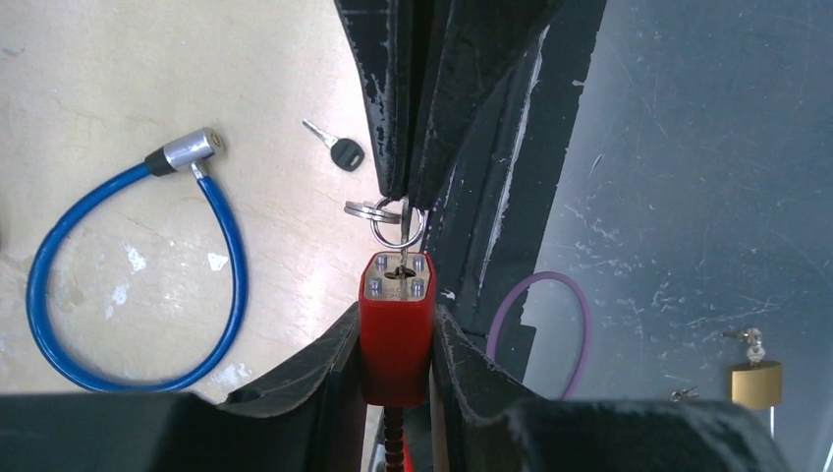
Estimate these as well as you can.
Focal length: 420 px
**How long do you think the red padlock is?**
About 0.040 meters.

